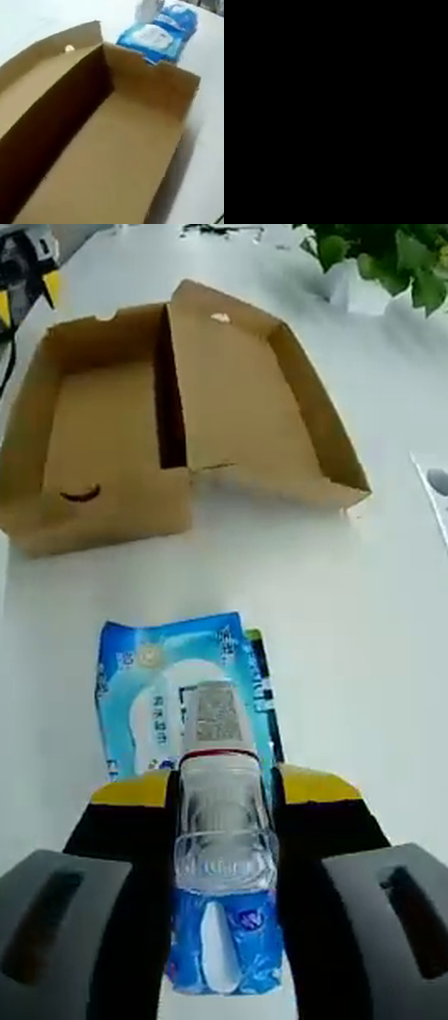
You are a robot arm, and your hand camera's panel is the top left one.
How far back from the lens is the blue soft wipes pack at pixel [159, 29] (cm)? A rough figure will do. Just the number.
50
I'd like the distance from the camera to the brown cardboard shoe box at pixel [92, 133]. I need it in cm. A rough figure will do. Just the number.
32
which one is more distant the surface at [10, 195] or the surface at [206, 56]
surface at [206, 56]
